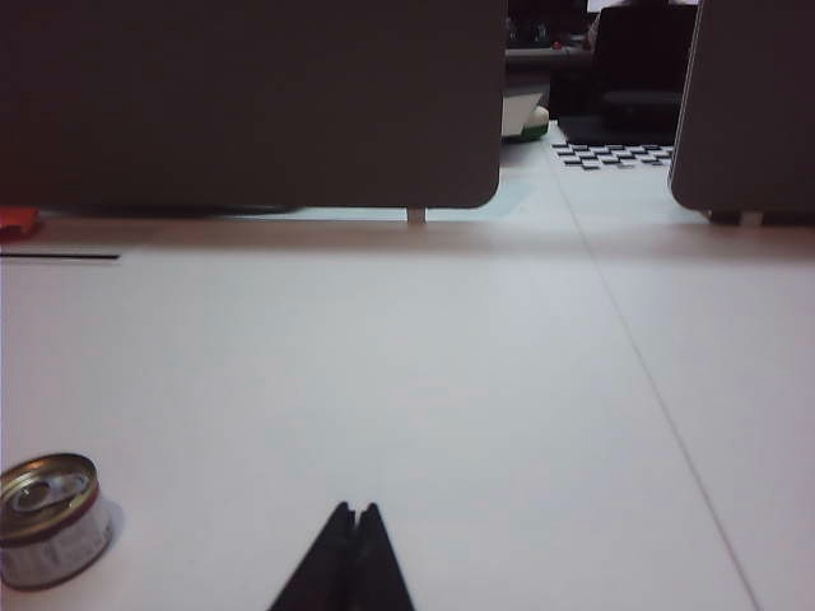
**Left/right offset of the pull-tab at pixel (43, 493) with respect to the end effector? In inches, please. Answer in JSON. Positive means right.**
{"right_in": -6.9}

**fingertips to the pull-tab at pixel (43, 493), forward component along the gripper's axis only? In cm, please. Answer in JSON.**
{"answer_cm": 12.8}

